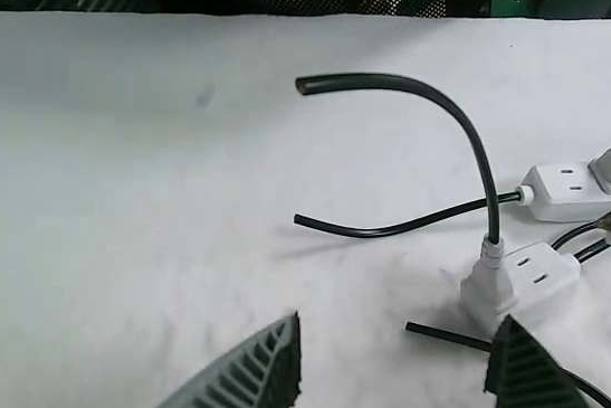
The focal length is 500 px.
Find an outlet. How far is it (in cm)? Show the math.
Location: (561, 192)
Edge pixels: (572, 163), (575, 220)
Size in pixels = sqrt((575 - 572)^2 + (220 - 163)^2) = 57 px
Physical size ≈ 3.1 cm
Depth = focal length * physical size / size in pixels = 500 * 3.1 / 57 = 27.2 cm
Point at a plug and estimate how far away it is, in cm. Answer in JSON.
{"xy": [524, 284], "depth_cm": 22.6}
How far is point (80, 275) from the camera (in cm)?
27.2
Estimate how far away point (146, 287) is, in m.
0.265
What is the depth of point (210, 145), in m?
0.334
